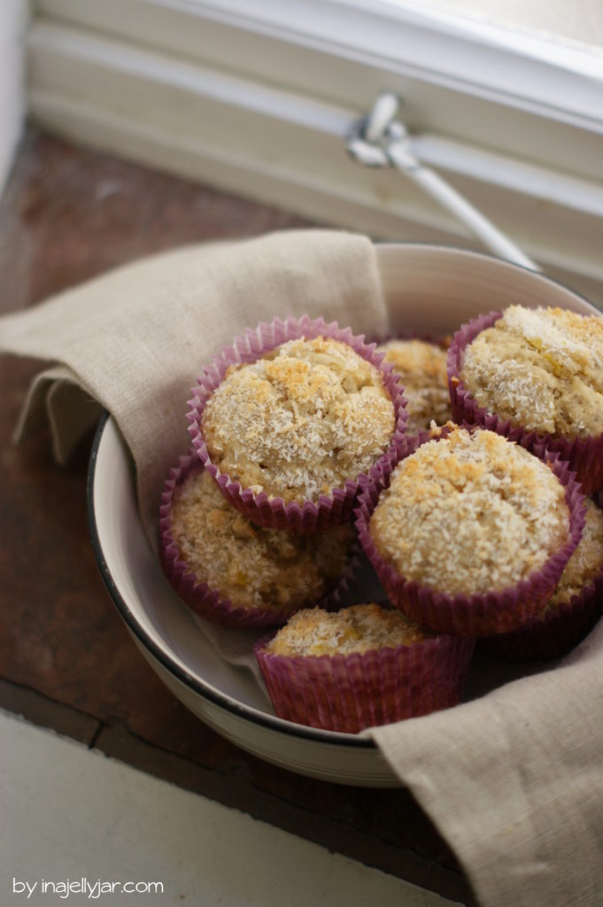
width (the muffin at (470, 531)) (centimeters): 7.0
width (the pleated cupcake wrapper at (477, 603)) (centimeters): 6.7
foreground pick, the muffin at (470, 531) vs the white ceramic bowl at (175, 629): muffin
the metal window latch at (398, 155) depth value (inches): 23.7
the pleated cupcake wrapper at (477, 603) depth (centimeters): 41.3
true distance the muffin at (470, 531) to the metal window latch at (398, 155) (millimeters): 248
